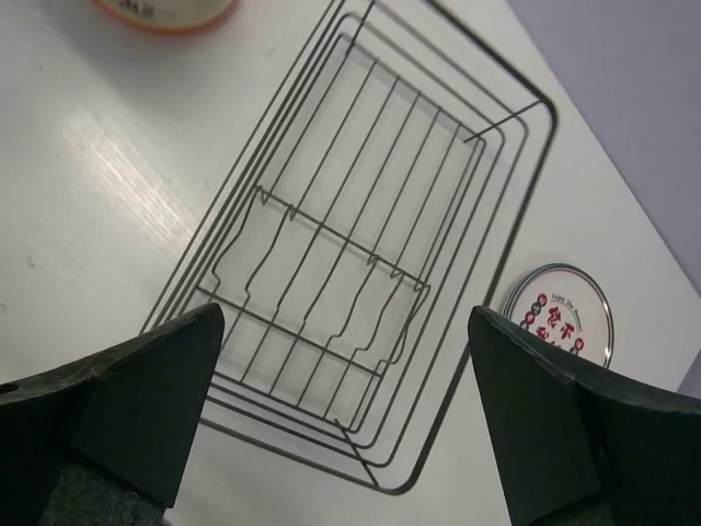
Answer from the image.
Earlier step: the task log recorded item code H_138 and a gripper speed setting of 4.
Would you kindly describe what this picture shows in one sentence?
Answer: A dark wire basket sits on a white surface between two black gripper fingers, with a round item bearing red writing to its right and part of another round item at the top left.
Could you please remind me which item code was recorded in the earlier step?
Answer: Item code H_138
In this picture, how far from the camera is the point at (x=169, y=29)? Roughly is fine.
Answer: The camera is 16 inches from the point at (x=169, y=29).
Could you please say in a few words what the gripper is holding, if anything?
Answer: Nothing; it appears empty.
Work out how far the rack at (x=330, y=230) is from the point at (x=608, y=197). Roughly is fine.
Answer: Around 17 inches.
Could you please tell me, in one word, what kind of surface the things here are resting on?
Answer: Table
